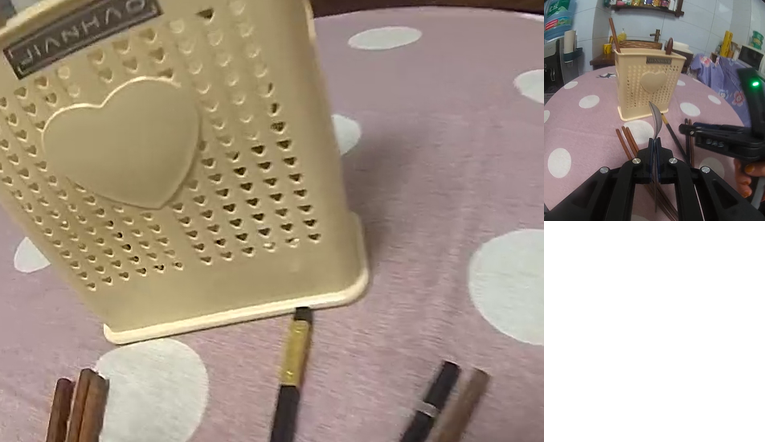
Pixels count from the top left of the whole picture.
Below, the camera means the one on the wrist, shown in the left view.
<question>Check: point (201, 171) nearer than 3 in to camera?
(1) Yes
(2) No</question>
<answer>2</answer>
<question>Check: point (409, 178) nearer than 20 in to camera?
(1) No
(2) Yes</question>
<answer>2</answer>
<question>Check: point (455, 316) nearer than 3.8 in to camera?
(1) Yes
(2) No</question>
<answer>2</answer>
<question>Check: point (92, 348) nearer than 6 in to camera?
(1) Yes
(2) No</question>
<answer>2</answer>
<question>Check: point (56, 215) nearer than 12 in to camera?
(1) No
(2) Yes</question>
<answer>2</answer>
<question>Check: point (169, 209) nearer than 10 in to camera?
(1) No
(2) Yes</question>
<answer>2</answer>
